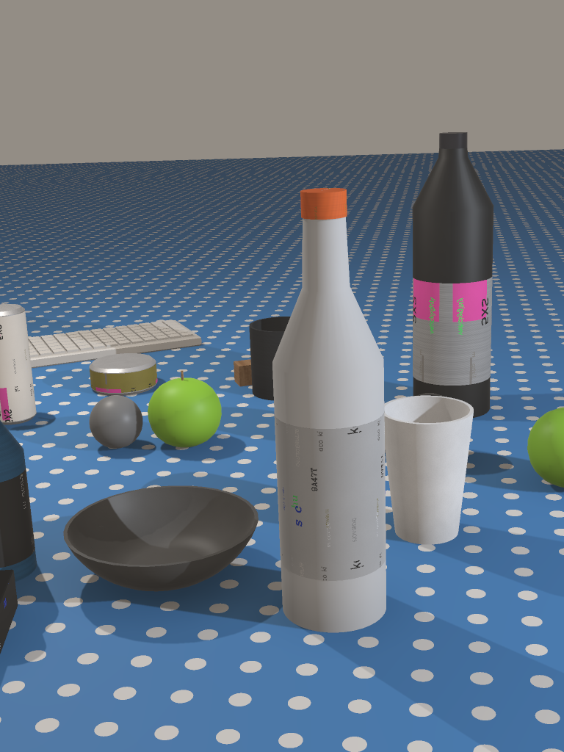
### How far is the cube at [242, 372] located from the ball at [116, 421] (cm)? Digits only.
26.9

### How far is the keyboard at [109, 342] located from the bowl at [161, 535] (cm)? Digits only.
66.8

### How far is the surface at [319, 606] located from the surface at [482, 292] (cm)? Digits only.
51.1

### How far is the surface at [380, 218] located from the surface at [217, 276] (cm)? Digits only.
89.7

